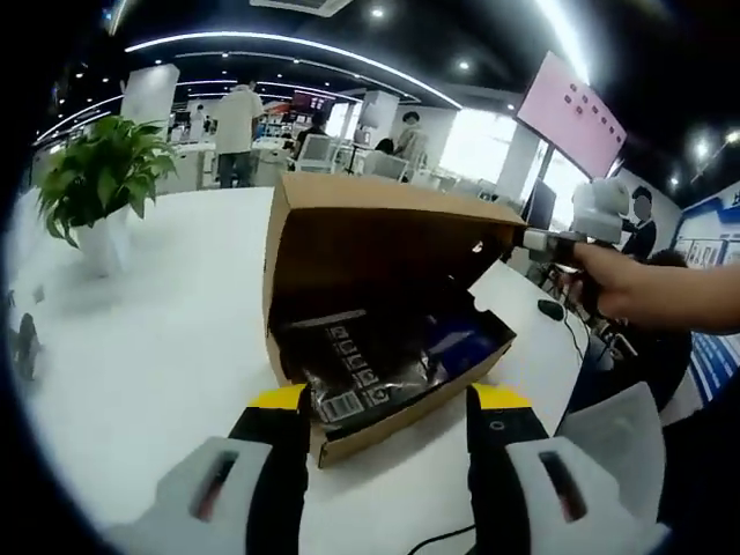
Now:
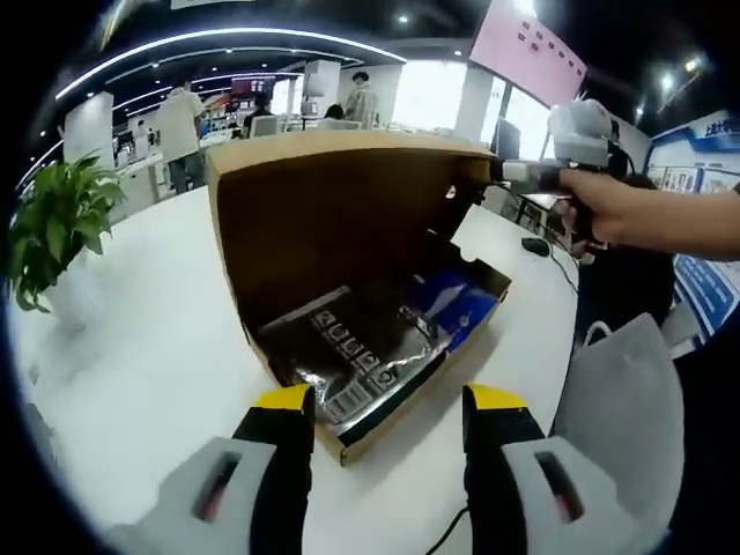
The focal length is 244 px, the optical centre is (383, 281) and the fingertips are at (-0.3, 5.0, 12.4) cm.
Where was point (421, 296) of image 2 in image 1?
[430, 334]
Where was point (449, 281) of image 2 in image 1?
[458, 326]
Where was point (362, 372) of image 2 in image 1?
[360, 385]
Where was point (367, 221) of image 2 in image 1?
[394, 254]
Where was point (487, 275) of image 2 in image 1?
[494, 327]
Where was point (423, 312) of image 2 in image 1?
[428, 348]
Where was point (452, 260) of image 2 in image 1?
[465, 307]
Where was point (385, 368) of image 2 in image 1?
[382, 386]
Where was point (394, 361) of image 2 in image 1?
[392, 383]
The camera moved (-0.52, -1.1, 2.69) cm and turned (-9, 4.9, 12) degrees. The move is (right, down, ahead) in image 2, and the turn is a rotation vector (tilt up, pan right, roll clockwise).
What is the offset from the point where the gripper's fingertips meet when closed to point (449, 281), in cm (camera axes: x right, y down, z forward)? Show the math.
Same point in image 1: (458, 326)
Lens distortion: too large to triangulate
Depth by eye ~ 33.4 cm
Right of the camera ~ 9.3 cm
Down from the camera ~ 0.0 cm
From the fingertips = (right, down, depth) - fingertips = (9.3, 0.0, 33.4) - (-0.3, 5.0, 12.4) = (9.6, -5.0, 21.0) cm
Would the fingertips close on that exact spot? no
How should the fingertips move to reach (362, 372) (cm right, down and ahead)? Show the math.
Same point in image 1: (360, 385)
Lens distortion: too large to triangulate
Depth by eye ~ 20.4 cm
Right of the camera ~ -1.8 cm
Down from the camera ~ 8.0 cm
From the fingertips = (right, down, depth) - fingertips = (-1.8, 8.0, 20.4) - (-0.3, 5.0, 12.4) = (-1.5, 3.0, 8.0) cm
Would the fingertips close on that exact spot? no
